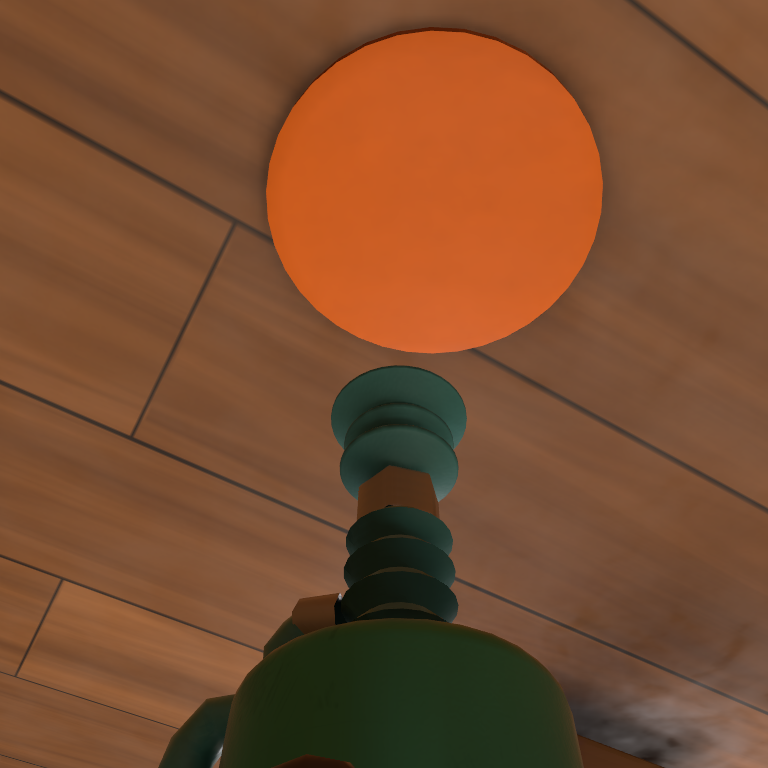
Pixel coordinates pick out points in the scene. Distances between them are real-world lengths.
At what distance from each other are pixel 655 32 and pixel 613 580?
0.250 meters

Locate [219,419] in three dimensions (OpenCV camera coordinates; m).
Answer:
(-0.071, 0.015, 0.290)

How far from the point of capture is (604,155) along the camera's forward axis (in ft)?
0.705

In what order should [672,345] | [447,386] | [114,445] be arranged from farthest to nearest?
[114,445] > [672,345] > [447,386]

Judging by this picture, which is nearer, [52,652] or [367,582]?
[367,582]

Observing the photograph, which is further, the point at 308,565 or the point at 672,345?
the point at 308,565

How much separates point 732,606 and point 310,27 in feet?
1.088

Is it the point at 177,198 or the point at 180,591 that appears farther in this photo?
the point at 180,591

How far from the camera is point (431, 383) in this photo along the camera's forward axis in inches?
4.63

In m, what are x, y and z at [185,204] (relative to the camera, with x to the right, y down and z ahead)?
(-0.068, -0.062, 0.233)

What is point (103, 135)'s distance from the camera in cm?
22.0

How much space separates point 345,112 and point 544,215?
0.233 ft

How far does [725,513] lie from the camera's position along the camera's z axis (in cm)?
30.7

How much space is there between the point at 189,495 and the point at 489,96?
0.221m

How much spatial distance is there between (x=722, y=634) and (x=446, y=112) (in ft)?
1.027

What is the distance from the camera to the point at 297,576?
35.2cm

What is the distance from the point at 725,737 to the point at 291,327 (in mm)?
386

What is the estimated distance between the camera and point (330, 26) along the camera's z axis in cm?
19.7

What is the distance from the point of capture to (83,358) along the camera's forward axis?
0.275m

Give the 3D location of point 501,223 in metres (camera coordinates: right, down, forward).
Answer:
(0.039, -0.053, 0.222)

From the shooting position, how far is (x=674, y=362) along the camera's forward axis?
0.260 meters

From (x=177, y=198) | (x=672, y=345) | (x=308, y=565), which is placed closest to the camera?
(x=177, y=198)

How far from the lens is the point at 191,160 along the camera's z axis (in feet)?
0.733
